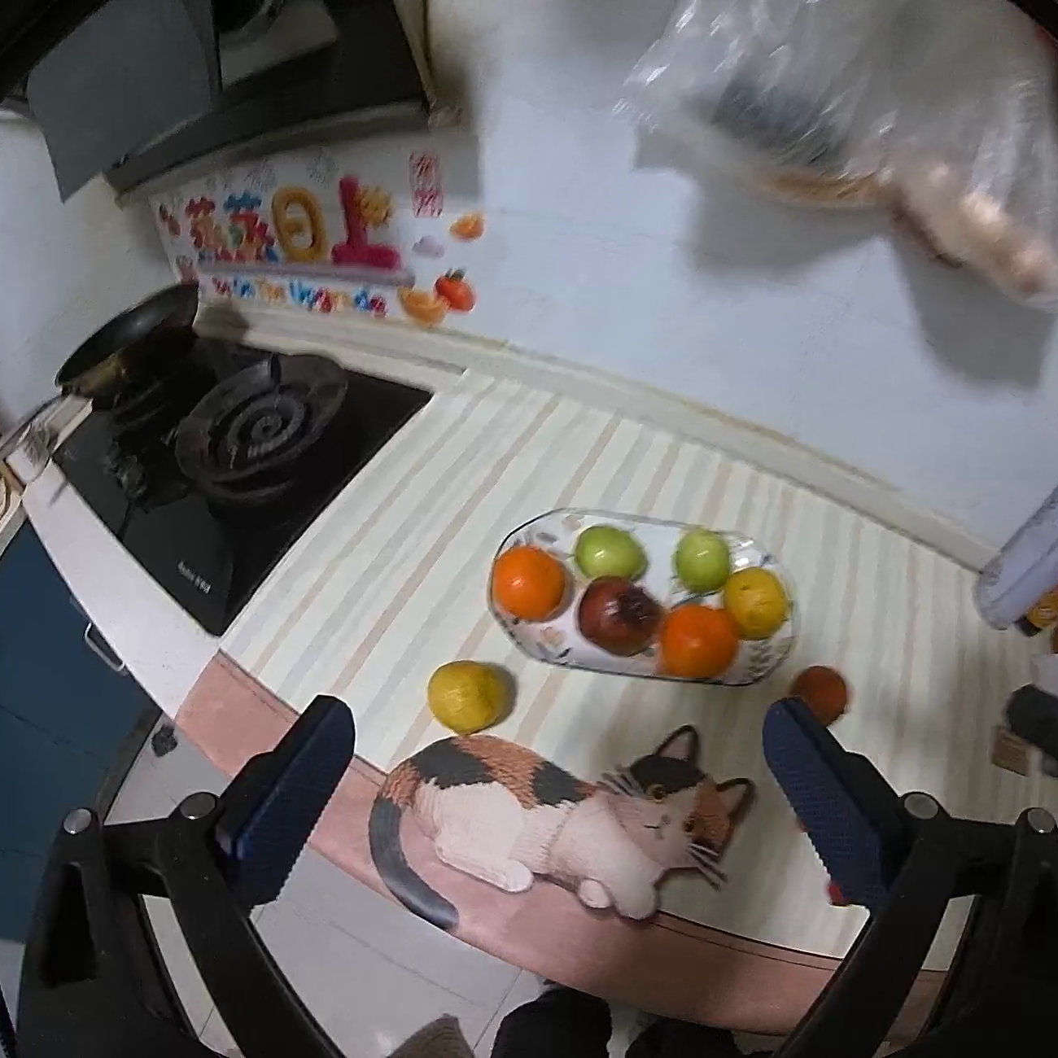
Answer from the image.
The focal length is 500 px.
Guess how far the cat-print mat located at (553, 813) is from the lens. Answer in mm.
around 344 millimeters
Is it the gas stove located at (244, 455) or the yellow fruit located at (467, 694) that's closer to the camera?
the yellow fruit
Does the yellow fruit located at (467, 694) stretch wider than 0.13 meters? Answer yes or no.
no
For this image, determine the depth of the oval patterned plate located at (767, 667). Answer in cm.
around 38.7 centimeters
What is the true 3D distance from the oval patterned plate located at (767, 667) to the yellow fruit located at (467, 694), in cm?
around 24.5 centimeters
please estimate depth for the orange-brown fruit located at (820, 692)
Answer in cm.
around 35.4 centimeters
